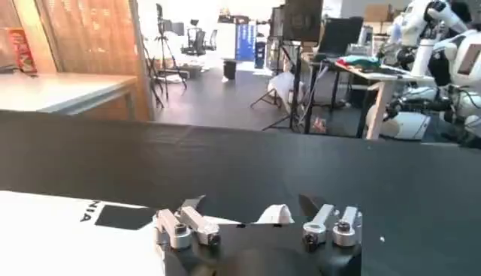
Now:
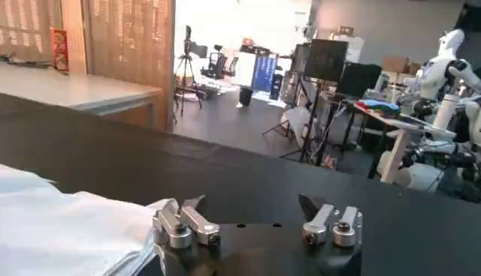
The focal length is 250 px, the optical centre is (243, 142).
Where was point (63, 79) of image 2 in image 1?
[31, 81]
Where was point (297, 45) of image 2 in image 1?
[273, 8]
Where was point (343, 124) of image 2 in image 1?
[330, 83]
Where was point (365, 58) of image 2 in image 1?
[347, 11]
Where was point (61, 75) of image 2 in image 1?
[28, 77]
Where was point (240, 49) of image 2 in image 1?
[218, 21]
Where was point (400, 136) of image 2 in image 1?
[381, 89]
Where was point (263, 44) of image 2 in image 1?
[240, 12]
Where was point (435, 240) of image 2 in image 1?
[396, 186]
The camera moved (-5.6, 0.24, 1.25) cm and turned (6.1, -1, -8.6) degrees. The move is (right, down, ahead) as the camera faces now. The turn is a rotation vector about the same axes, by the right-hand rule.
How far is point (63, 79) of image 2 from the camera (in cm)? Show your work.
In image 1: (31, 81)
Lens distortion: small
Corrected for the turn = (31, 81) rotated by (-6.1, 1, 8.6) degrees = (53, 80)
Shift in x = 53 - 63 = -10 px
Pixels from centre = 53 - 243 = -190 px
Depth = (focal length × move right - pixels from centre × move ahead) / shift = (250 × (-5.6) - (-190) × 1.25) / (-10) = (-1400 - (-237.5)) / (-10) = -1162.5 / (-10) = 116.2 cm
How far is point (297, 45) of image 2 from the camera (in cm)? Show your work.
In image 1: (273, 8)
Lens distortion: small
Corrected for the turn = (273, 8) rotated by (-6.1, 1, 8.6) degrees = (293, 46)
Shift in x = 293 - 297 = -4 px, too small to triangulate
Depth by eye ≈ 306.1 cm
